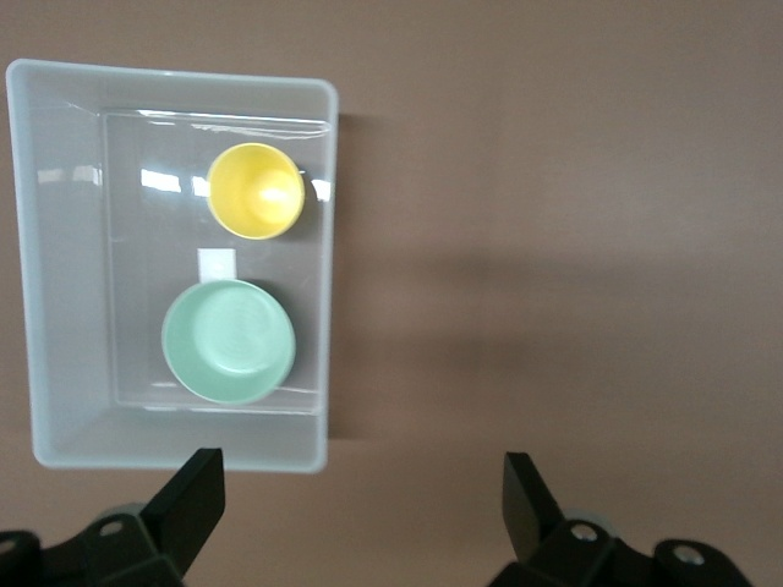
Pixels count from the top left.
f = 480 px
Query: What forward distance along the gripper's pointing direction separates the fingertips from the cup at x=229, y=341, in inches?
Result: Approximately 12.6 in
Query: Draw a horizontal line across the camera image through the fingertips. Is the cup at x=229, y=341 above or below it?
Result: Above
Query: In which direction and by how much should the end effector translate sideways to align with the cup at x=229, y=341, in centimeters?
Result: Left by 16.0 cm
